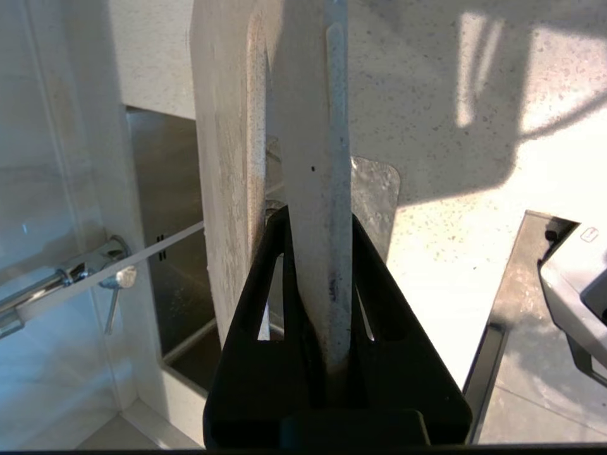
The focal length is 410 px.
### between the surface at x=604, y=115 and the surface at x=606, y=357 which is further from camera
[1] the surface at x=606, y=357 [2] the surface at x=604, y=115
1

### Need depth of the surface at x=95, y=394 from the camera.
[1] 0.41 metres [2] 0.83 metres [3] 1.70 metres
2

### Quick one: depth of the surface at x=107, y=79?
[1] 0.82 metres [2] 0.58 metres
2

